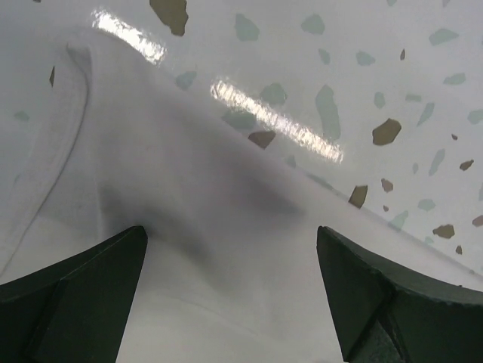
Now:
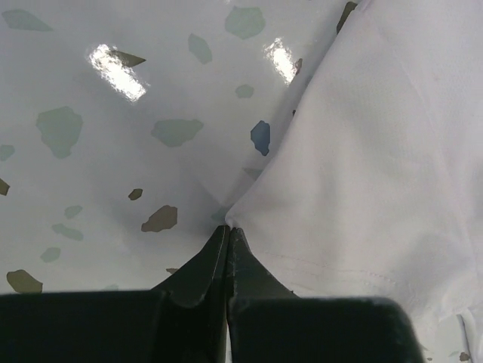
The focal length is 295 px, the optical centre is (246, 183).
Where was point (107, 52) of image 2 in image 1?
out of view
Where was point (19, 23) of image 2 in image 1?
out of view
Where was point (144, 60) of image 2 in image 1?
out of view
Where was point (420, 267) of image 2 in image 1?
out of view
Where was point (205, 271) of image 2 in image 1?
on the gripper
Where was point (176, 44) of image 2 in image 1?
out of view
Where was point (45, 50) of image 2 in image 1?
out of view
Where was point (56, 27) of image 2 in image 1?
out of view
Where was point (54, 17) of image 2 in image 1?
out of view
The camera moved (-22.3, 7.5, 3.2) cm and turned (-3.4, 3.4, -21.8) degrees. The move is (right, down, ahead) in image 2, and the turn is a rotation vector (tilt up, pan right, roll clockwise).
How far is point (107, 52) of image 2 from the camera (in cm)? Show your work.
Same point in image 1: out of view, so can't triangulate
Depth ≈ 11.1 cm
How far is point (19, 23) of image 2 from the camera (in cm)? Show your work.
Same point in image 1: out of view, so can't triangulate
Depth ≈ 10.4 cm
